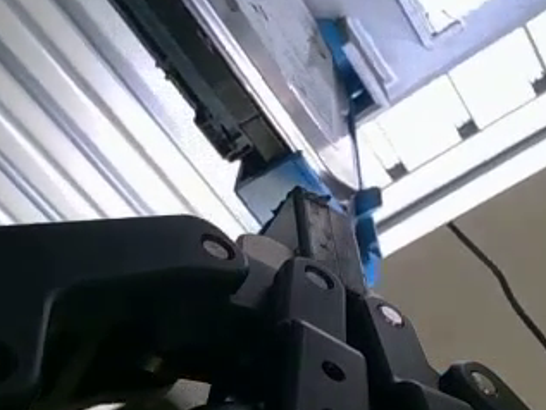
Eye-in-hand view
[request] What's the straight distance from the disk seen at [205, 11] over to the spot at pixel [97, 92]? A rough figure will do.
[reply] 7 in
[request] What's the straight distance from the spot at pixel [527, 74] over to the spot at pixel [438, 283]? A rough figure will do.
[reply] 43 in
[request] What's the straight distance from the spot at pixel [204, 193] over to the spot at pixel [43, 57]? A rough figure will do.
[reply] 4 in
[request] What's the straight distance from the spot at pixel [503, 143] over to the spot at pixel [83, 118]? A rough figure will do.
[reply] 8 in
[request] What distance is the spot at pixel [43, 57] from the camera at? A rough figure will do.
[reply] 13 in
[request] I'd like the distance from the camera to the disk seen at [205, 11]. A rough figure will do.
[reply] 7 in
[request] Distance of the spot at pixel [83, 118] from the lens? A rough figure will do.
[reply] 13 in
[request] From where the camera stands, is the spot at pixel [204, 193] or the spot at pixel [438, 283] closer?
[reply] the spot at pixel [204, 193]
